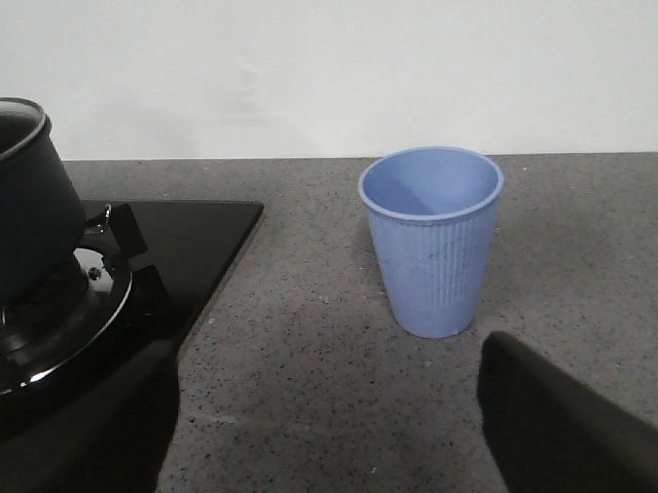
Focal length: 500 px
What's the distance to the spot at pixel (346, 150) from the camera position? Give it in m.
0.555 m
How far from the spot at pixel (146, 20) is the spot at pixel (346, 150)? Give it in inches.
9.4 in
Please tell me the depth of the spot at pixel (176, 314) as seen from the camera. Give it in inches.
15.1 in
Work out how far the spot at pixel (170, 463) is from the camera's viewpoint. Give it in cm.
29.0 cm
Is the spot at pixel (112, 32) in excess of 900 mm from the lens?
no
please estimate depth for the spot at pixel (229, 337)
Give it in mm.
365 mm
